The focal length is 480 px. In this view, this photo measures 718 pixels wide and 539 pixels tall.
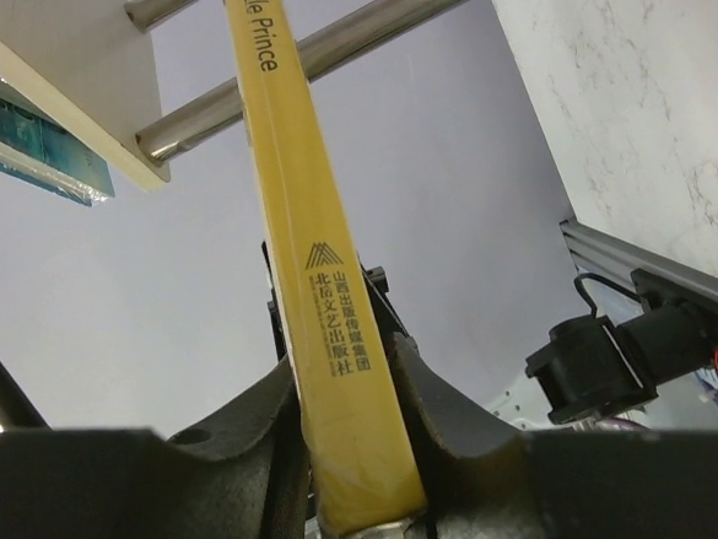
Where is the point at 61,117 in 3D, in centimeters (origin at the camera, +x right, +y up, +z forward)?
(-15.5, 7.9, 24.8)

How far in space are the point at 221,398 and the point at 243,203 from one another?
13.20 inches

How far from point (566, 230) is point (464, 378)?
0.29 metres

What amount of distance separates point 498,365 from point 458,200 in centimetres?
28.1

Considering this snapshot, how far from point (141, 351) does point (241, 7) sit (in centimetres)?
76.7

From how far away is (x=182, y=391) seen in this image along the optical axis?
0.81 meters

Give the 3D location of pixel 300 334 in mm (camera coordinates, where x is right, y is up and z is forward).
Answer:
(-11, -12, 89)

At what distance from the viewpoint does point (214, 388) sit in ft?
2.64

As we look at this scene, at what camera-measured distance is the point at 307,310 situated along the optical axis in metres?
0.09

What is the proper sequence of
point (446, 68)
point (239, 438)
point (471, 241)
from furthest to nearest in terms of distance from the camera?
point (471, 241)
point (446, 68)
point (239, 438)

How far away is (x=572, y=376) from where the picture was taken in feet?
1.36

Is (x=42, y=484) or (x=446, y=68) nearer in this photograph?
(x=42, y=484)

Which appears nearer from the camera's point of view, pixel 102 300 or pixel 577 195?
pixel 577 195

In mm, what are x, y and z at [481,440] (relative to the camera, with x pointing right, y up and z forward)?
(18, -25, 70)

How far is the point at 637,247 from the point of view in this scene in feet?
1.68

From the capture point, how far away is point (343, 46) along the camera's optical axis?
10.88 inches

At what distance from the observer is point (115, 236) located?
0.74 metres

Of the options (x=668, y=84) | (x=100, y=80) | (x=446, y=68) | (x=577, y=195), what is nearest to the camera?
(x=100, y=80)

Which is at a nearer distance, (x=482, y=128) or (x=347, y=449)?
(x=347, y=449)

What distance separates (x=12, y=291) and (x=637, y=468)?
93.4 centimetres

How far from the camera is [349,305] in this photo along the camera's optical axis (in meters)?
0.09

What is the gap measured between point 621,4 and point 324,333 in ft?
1.24

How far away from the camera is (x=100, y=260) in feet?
2.46
